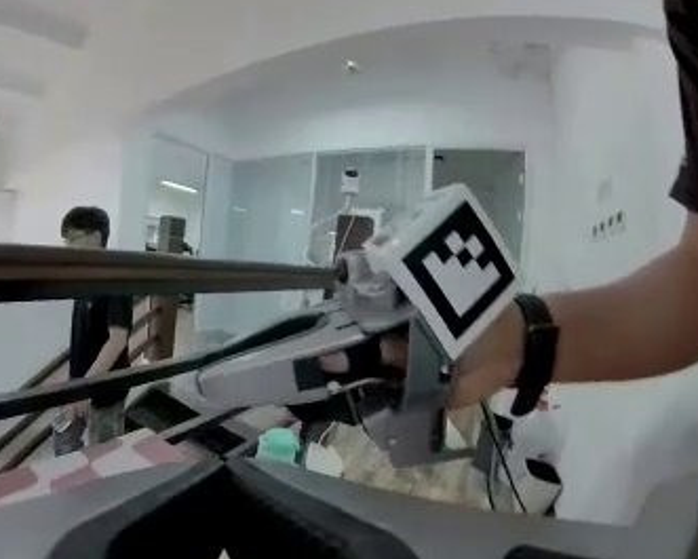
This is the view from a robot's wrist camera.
What's the camera's distance to pixel (226, 201)? Reply in plain English.
I'd estimate 4.10 m.
How far off is pixel (408, 70) from whoever took this picture? Reply in plain English.
I'd estimate 2.91 m.
Please tell me the depth of pixel (408, 193) as seen from the camera. Reply in plain English.
Roughly 3.46 m.
Guess how far pixel (129, 220) is from the lens. Reply in plain English.
2.60 m or so.
what is distance of pixel (34, 397) to the camera
Reply in plain English.
Close to 0.28 m.
Looking at this photo, what's the depth of pixel (414, 330)? Reply in plain English.
The depth is 0.16 m.
